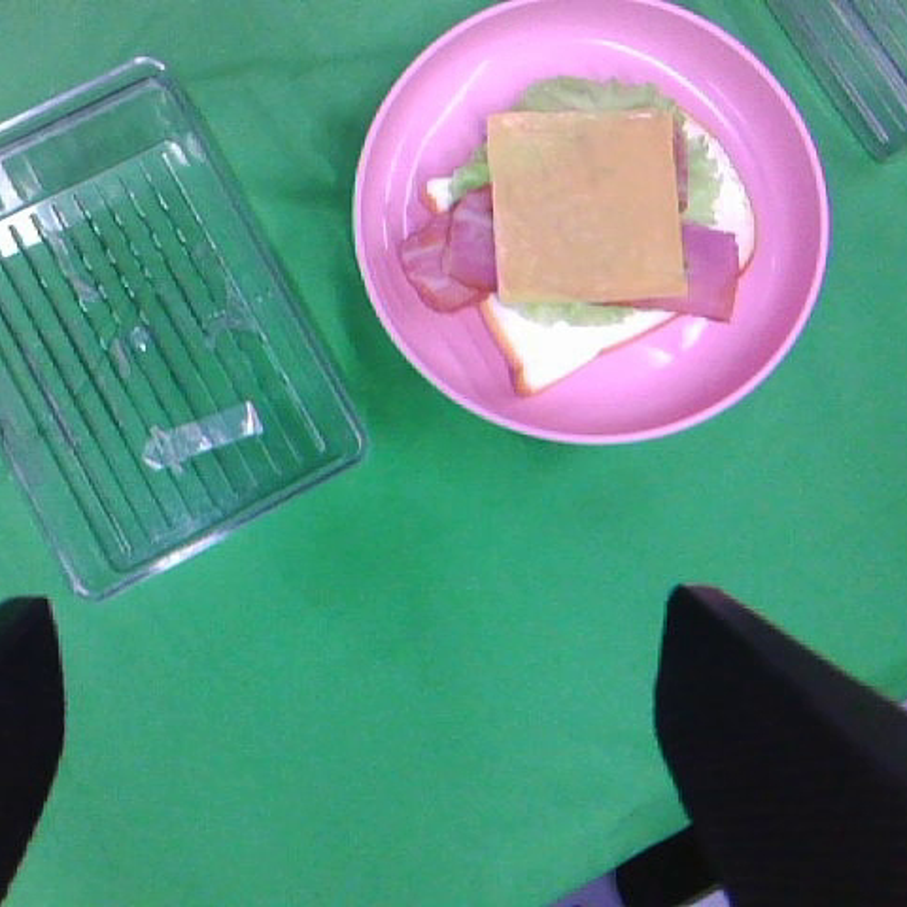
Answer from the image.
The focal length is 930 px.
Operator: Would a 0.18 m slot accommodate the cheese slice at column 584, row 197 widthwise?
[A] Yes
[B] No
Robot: [A]
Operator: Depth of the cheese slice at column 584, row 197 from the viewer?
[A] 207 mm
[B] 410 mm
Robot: [B]
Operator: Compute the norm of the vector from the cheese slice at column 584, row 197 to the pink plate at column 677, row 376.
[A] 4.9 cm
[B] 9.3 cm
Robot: [B]
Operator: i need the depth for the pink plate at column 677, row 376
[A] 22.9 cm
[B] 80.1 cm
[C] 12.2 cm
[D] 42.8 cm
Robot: [D]
